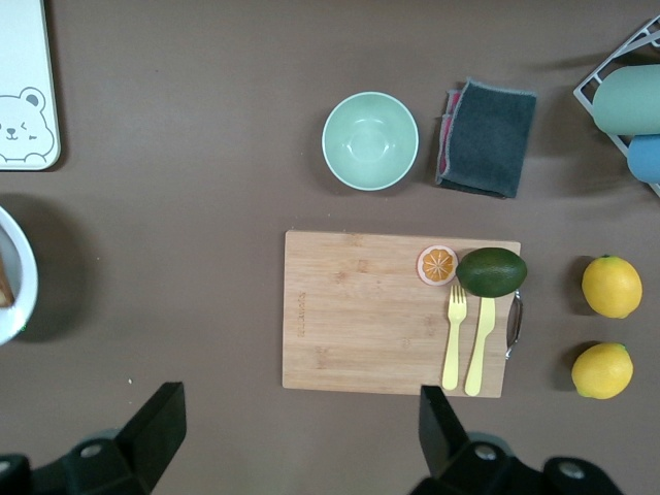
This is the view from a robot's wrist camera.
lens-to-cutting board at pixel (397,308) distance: 57.3 centimeters
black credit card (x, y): not in this picture
